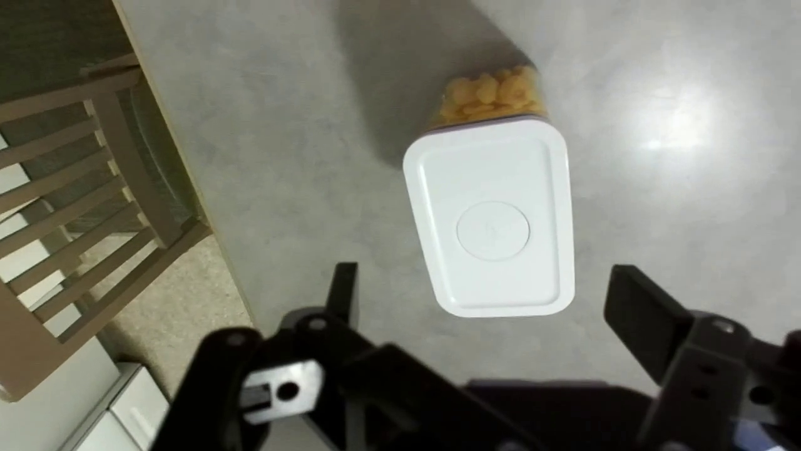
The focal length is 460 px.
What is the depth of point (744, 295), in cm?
50.3
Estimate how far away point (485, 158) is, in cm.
29.8
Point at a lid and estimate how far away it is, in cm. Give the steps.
Pixel: (500, 284)
Edge pixels: (416, 225), (571, 214)
Size in the image = sqrt((571 - 416)**2 + (225 - 214)**2) = 155 px
Actual size ~ 10.7 cm
Depth = focal length * actual size / size in the image = 460 * 10.7 / 155 = 31.8 cm
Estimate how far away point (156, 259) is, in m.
0.916
